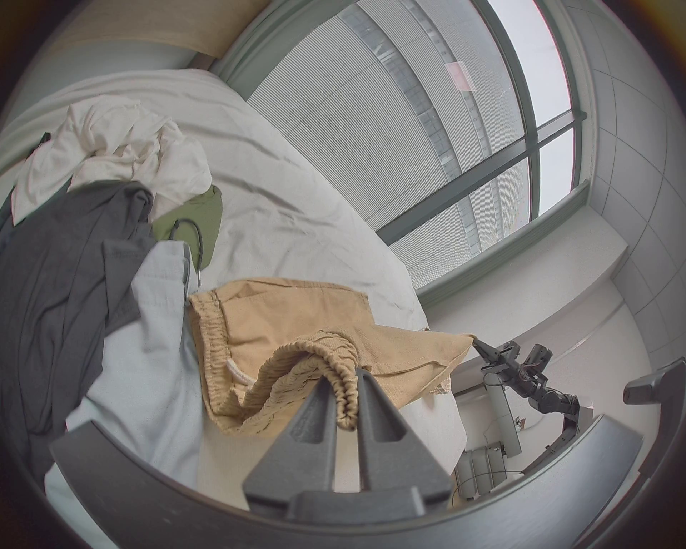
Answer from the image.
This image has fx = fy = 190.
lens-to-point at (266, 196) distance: 40.8 centimetres
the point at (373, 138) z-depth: 98.2 centimetres
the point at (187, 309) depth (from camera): 16.4 centimetres
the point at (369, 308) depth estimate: 55.9 centimetres
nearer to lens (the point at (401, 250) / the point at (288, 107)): the point at (288, 107)
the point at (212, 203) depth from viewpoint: 23.6 centimetres
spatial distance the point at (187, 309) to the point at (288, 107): 115.9 centimetres
